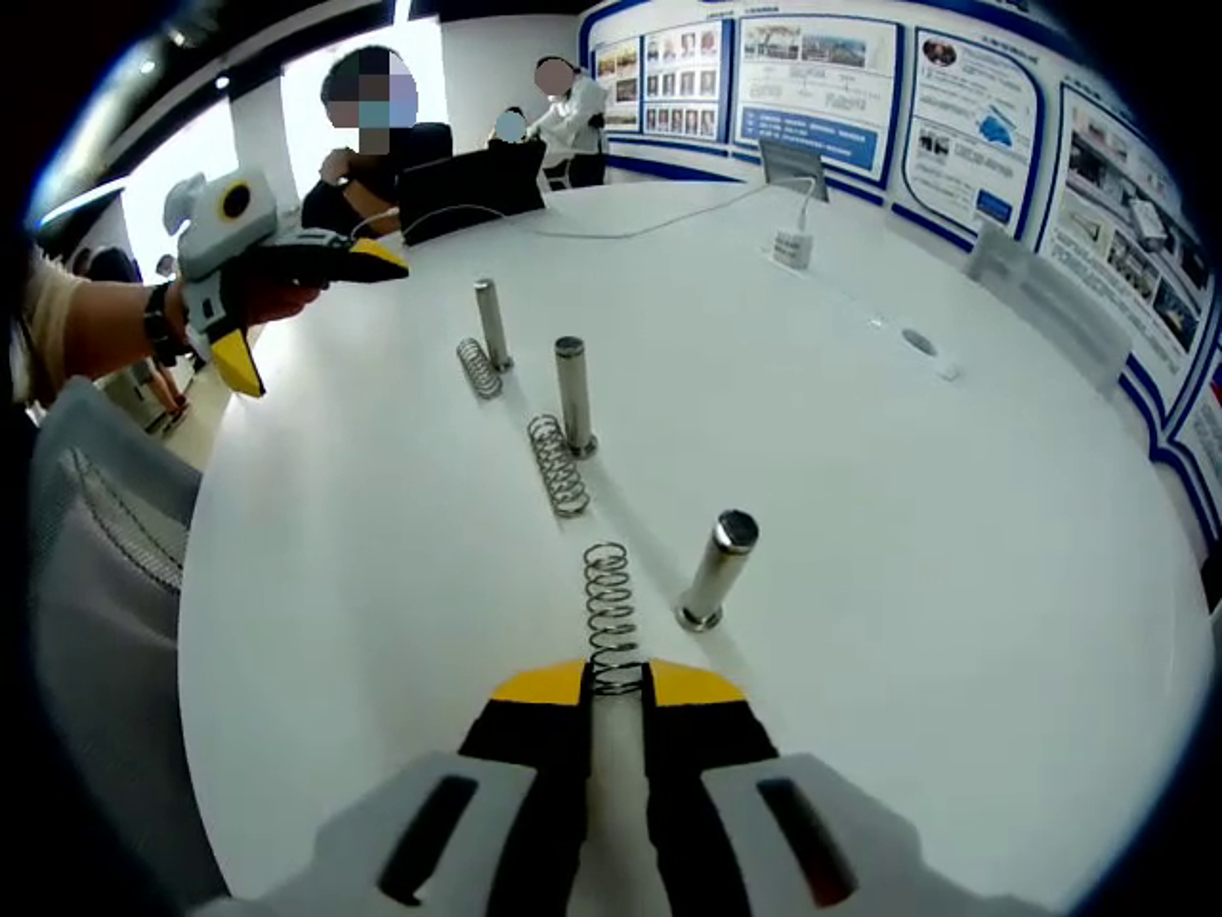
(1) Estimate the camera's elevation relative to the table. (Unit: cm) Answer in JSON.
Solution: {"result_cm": 13.7}
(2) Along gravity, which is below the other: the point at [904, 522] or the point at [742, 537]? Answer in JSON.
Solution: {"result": "point at [904, 522]"}
